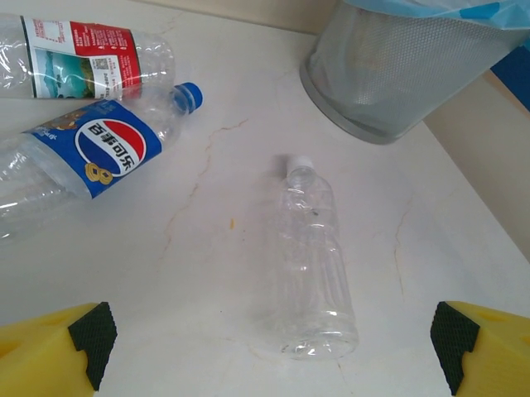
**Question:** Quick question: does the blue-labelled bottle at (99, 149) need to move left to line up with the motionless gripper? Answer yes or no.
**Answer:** No.

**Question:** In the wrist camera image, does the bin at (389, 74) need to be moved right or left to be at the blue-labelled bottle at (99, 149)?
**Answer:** Left.

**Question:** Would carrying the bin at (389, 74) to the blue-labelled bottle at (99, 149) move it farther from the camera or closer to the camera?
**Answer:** Closer.

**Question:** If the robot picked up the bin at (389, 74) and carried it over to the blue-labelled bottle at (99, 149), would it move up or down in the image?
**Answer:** Down.

